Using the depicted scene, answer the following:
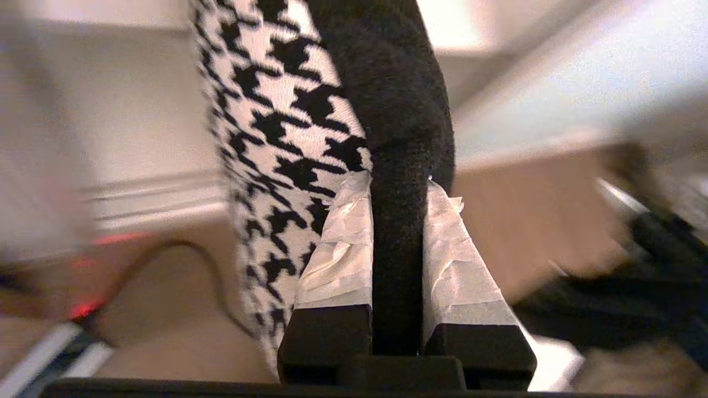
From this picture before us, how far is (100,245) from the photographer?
711 millimetres

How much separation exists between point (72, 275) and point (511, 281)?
1.290 meters

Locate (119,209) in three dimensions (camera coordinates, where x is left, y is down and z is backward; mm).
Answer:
(483, 11, -741)

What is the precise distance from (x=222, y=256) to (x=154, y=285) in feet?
0.511

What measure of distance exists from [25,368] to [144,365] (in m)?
0.181

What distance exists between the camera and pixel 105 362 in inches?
27.14

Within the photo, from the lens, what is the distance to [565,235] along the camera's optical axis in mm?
1546

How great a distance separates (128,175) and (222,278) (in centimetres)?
30.3

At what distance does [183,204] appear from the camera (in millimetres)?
805

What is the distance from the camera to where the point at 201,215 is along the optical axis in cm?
81.4

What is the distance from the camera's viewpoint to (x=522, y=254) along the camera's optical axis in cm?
138.8

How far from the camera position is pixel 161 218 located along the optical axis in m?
0.772

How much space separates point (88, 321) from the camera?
2.316ft

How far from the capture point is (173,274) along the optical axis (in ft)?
2.645

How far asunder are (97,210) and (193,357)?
363 mm

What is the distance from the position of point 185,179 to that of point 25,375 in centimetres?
44.0

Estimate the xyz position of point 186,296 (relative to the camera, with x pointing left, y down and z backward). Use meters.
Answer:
(0.373, 0.207, -0.804)

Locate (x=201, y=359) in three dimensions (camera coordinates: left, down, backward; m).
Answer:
(0.330, 0.335, -0.776)
